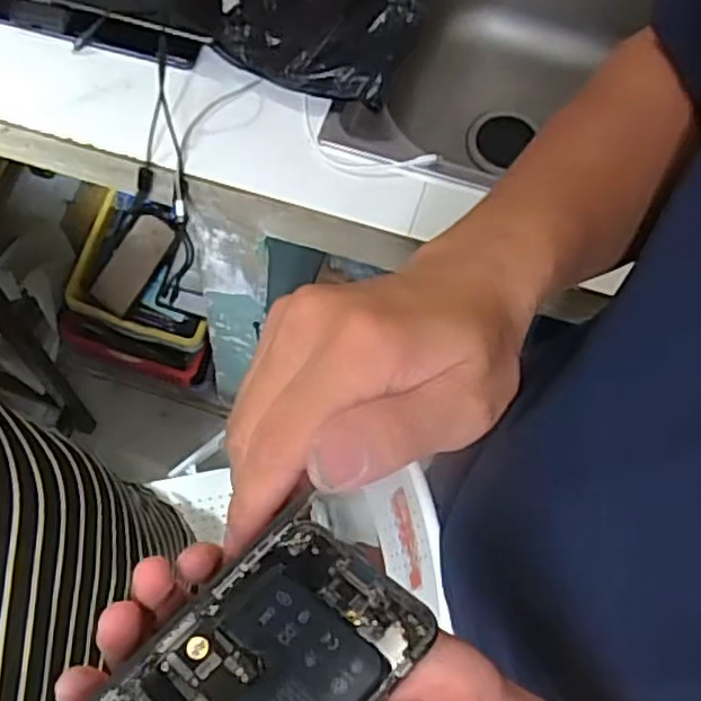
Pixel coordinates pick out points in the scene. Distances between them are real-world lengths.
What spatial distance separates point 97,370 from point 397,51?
2.994 ft

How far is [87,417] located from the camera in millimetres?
1366

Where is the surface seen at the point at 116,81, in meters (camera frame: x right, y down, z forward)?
(-0.258, -0.283, 0.791)

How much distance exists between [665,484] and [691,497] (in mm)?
12

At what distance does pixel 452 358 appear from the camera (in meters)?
0.25

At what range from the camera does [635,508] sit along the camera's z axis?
304mm

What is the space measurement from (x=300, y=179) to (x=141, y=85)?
0.664 ft

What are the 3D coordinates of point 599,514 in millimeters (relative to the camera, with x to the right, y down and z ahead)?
(101, 72, 319)

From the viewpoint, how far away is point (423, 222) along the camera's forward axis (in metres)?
0.76

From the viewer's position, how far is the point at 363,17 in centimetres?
77.0

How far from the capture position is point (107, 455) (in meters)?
1.41

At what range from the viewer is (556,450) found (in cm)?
34.6

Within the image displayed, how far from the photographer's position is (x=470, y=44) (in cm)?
100.1

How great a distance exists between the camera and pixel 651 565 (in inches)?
11.53

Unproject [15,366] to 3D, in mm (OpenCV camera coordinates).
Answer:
(-554, 30, 1131)

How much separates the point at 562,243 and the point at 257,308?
690mm

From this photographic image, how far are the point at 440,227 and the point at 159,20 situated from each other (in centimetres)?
36.4

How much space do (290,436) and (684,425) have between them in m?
0.15
